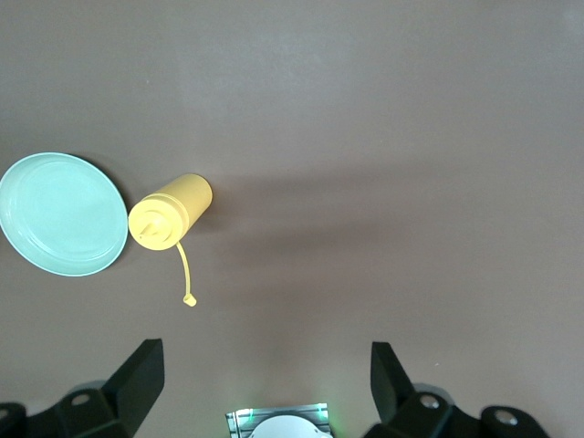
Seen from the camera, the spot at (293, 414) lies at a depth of 67.4 cm.
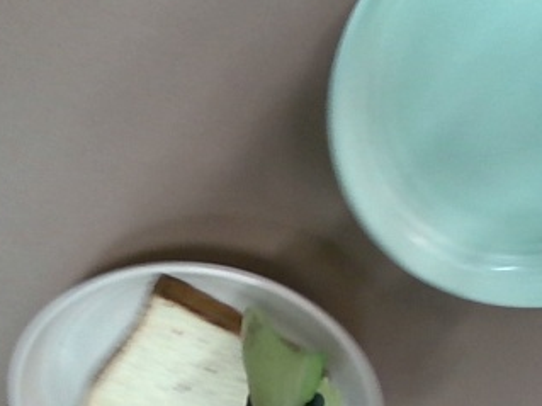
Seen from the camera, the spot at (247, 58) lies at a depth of 29.4 cm.
